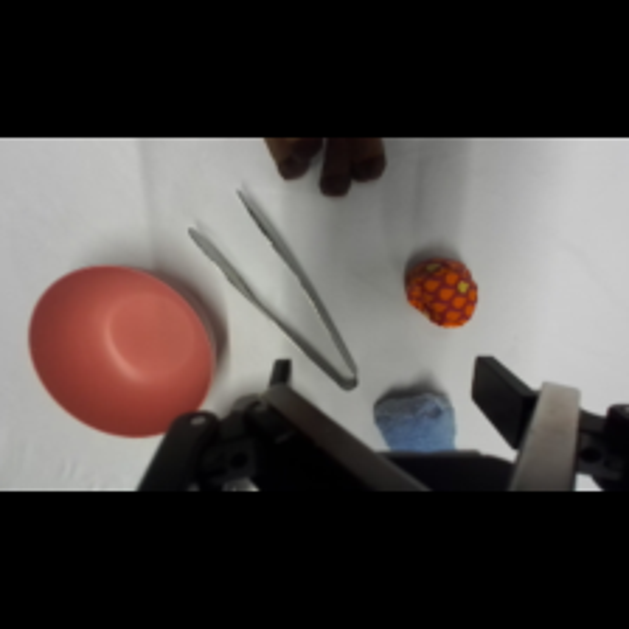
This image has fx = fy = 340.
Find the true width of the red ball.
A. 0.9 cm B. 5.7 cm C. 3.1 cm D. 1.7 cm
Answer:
B. 5.7 cm
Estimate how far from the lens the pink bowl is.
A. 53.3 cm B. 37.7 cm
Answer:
B. 37.7 cm
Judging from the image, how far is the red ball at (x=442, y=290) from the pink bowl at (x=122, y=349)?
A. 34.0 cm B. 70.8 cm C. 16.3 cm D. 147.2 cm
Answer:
A. 34.0 cm
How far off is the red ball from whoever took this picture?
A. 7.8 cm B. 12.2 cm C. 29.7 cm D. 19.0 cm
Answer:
C. 29.7 cm
